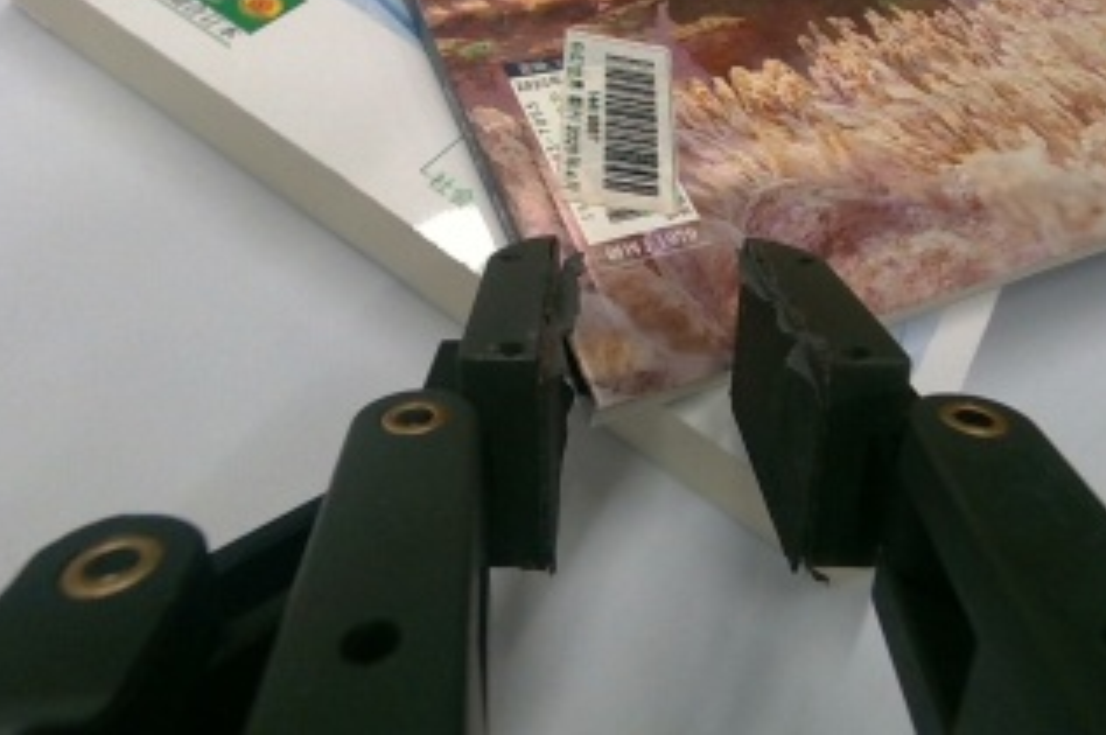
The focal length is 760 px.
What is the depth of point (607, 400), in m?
0.10
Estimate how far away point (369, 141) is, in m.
0.13
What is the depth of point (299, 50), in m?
0.14
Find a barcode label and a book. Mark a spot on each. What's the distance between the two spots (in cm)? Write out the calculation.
Barcode label: pixel (621, 173), depth ~ 13.0 cm
Book: pixel (960, 113), depth ~ 15.7 cm
Difference in the image plane ~ 7.4 cm
Depth difference = 15.7 - 13.0 = 2.7 cm
Straight-line distance = sqrt(difference in the image plane**2 + depth difference**2) = sqrt(7.4**2 + 2.7**2) = 7.9 cm
